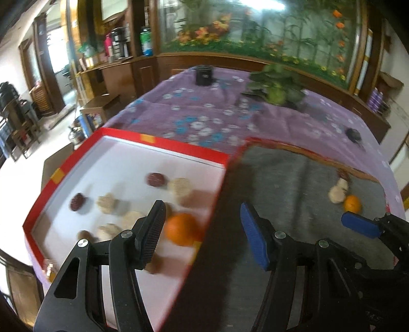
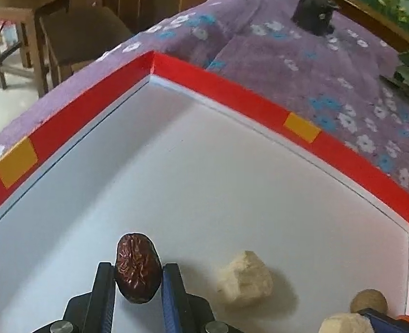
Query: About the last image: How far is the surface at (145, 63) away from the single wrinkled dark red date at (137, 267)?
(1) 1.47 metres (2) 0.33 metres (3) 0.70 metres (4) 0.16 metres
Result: 4
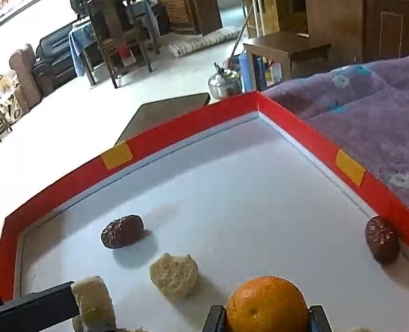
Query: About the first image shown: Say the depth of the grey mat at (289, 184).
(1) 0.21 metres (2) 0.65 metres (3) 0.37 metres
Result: 1
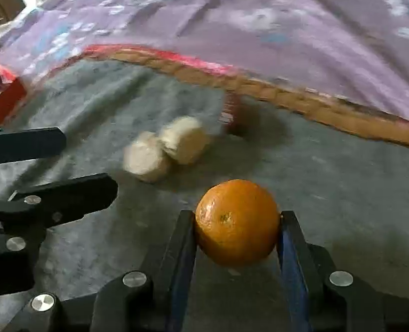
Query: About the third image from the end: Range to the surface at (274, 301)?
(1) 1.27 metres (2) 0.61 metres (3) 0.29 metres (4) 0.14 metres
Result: 4
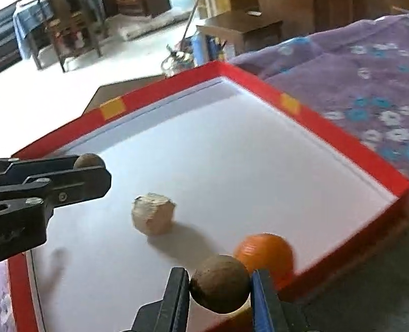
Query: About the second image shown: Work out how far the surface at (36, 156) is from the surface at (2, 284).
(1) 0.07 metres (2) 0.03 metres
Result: 1
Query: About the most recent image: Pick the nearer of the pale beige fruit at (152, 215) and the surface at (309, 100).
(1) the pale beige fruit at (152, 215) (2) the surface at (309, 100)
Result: 1
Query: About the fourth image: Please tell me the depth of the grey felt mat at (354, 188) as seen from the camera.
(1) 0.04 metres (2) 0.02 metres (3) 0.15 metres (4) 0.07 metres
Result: 3
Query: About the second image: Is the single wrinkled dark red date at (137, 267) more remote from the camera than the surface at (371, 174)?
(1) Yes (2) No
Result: 2
